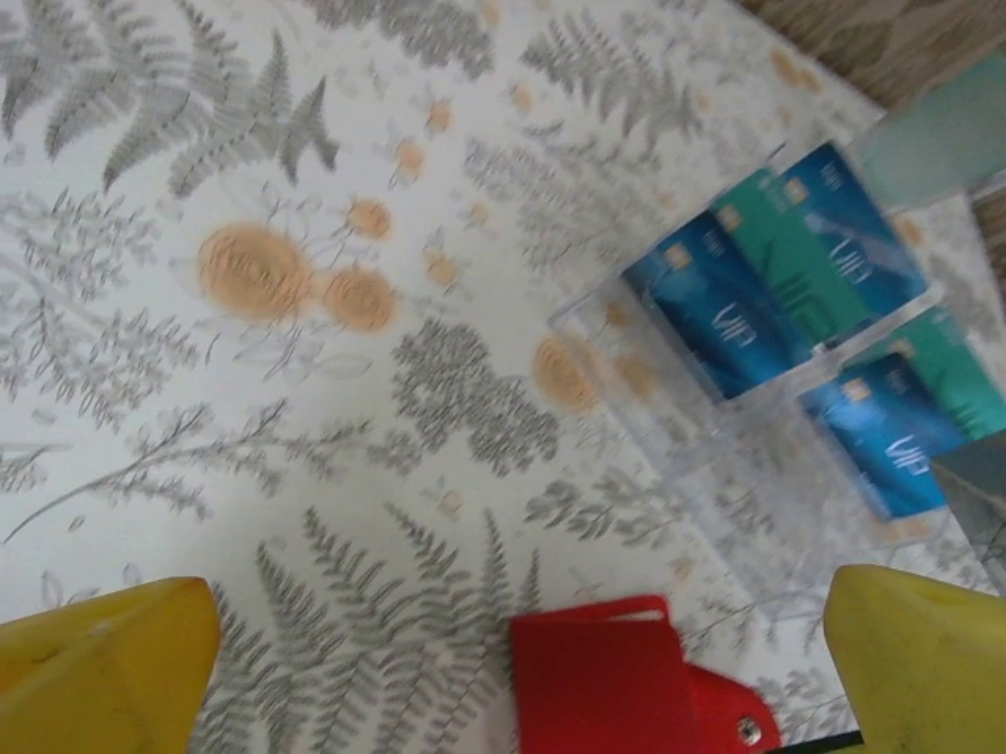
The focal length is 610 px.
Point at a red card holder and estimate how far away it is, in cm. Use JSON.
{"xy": [605, 682], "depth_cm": 23.2}
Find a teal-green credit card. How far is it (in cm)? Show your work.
Pixel: (756, 211)
Edge pixels: (738, 184), (844, 336)
Size in the image = sqrt((844 - 738)^2 + (336 - 184)^2) = 185 px
True size: about 8.8 cm
Depth = focal length * true size / size in the image = 610 * 8.8 / 185 = 29.0 cm
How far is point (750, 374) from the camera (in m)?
0.299
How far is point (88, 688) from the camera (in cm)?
6.8
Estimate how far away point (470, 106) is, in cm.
32.2
